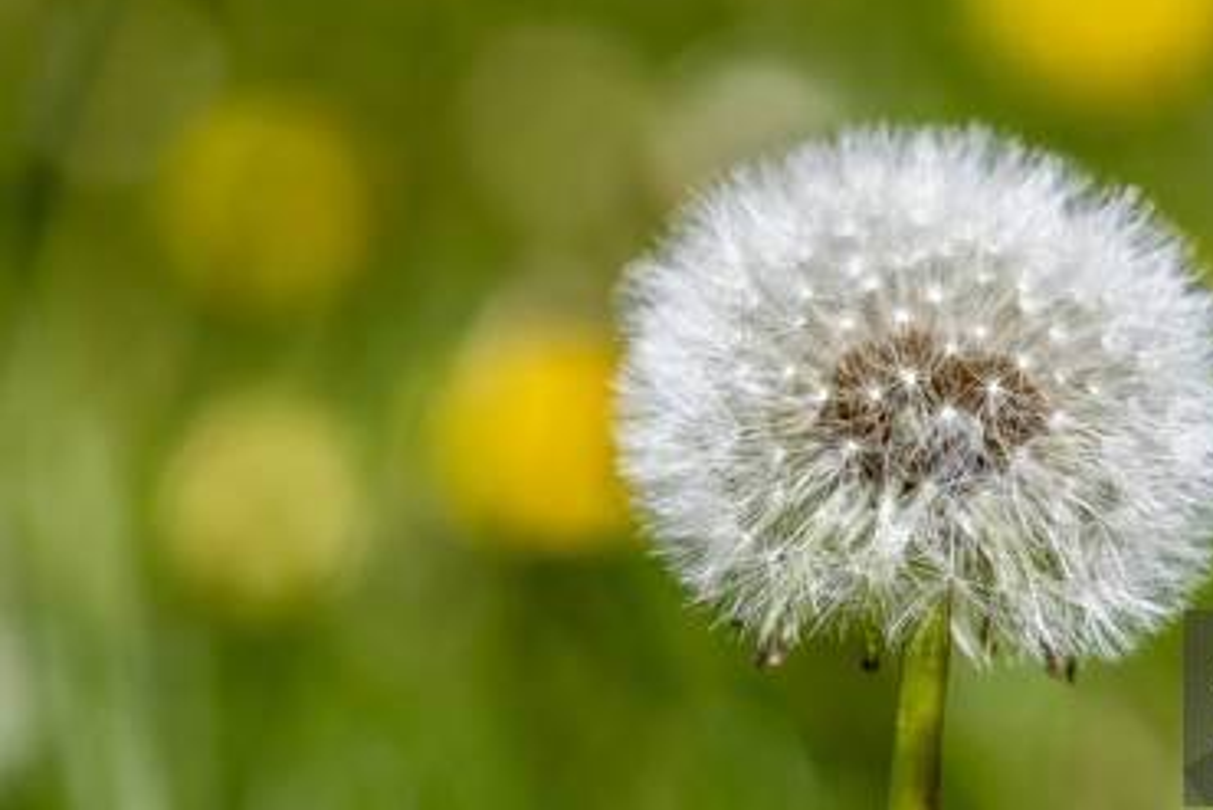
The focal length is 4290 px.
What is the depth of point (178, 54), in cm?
54.6
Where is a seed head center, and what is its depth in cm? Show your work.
Pixel: (929, 411)
Edge pixels: (824, 405), (1050, 414)
Size in the image = sqrt((1050 - 824)^2 + (414 - 405)^2) = 226 px
Actual size ≈ 1.9 cm
Depth = focal length * actual size / size in the image = 4290 * 1.9 / 226 = 36.1 cm
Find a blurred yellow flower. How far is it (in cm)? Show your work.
Pixel: (532, 441)
Edge pixels: (526, 326), (542, 552)
Size in the image = sqrt((542 - 526)^2 + (552 - 326)^2) = 227 px
Actual size ≈ 2.7 cm
Depth = focal length * actual size / size in the image = 4290 * 2.7 / 227 = 51.0 cm
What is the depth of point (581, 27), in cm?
57.2
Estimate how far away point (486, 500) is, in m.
0.519
